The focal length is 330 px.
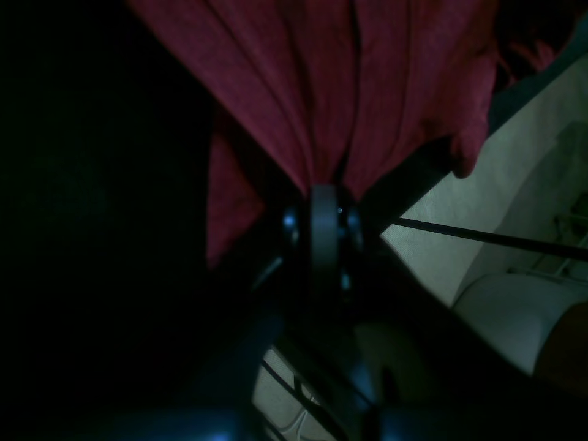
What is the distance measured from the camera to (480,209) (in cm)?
123.2

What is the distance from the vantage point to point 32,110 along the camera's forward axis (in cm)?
9.3

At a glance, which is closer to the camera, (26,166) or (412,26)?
(26,166)

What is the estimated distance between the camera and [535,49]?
16.5 centimetres

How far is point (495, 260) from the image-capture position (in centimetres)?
130.6

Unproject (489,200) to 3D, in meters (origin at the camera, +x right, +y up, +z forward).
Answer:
(0.765, 0.078, 1.252)

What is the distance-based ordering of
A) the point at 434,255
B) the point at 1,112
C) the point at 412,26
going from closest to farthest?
1. the point at 1,112
2. the point at 412,26
3. the point at 434,255

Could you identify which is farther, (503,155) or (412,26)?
(503,155)

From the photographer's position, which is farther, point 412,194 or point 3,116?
point 412,194

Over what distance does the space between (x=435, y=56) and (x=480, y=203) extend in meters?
1.262

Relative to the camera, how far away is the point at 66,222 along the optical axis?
100 millimetres

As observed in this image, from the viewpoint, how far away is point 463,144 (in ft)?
0.544

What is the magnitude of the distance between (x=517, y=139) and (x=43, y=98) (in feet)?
5.116

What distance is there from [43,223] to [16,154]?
19 millimetres

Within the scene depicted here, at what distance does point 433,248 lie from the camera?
113.7 cm

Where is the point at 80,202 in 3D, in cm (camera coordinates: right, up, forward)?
(-6.2, 0.5, 10.1)

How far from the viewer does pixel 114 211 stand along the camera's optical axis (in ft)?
0.346

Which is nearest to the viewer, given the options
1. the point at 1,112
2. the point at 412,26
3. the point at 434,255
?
the point at 1,112

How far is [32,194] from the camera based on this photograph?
0.096 m

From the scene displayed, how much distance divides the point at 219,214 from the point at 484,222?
137.9 cm

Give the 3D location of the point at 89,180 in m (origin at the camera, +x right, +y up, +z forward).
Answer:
(-0.059, 0.012, 0.101)
